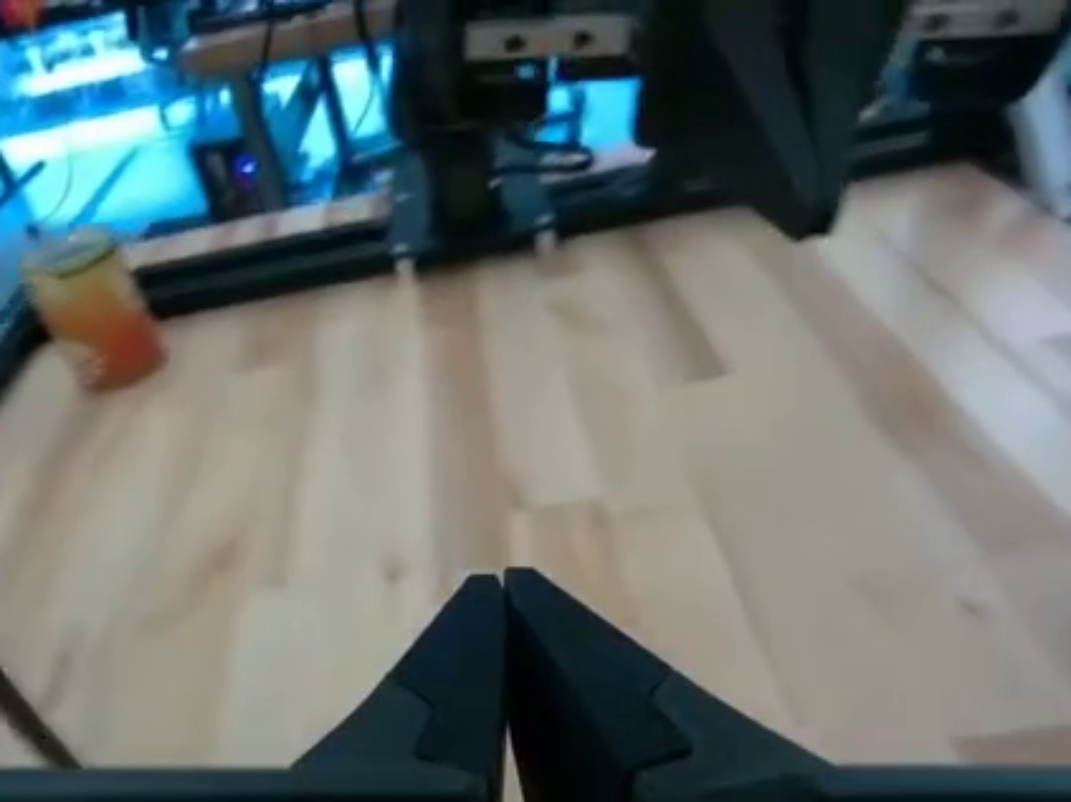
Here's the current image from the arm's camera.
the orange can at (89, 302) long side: 0.104 m
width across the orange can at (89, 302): 0.065 m
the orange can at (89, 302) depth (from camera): 0.538 m
